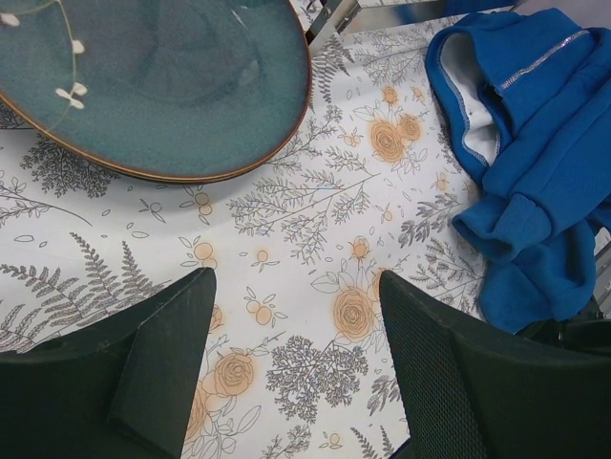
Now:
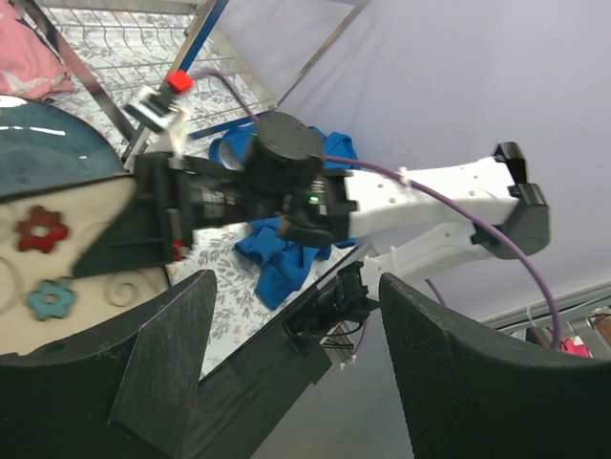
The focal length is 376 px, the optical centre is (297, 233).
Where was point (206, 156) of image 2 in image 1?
[421, 60]
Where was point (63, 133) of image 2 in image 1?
out of view
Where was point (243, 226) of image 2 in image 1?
[465, 183]
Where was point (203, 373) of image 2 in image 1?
[391, 446]
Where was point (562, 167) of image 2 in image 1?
out of view
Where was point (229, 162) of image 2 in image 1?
[458, 76]
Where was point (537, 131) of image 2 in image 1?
out of view
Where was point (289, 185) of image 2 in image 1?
out of view
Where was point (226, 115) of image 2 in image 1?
out of view
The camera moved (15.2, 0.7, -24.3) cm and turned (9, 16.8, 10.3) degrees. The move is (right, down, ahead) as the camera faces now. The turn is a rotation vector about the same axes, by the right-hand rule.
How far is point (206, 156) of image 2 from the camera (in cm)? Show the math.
Match in image 1: (421, 60)
Lens distortion: small
Without the rotation = (421, 60) rotated by (-9, -16.8, -10.3) degrees = (279, 125)
Disparity in x = 279 - 206 = 73 px
Pixels from centre = 279 - 297 = -18 px
Depth = (focal length × move right - pixels from centre × move ahead) / disparity = (376 × 15.2 - (-18) × (-24.3)) / 73 = (5715.2 - 437.4) / 73 = 5277.8 / 73 = 72.3 cm
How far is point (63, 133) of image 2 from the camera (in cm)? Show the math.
Match in image 1: out of view, so can't triangulate
Depth ≈ 51.0 cm
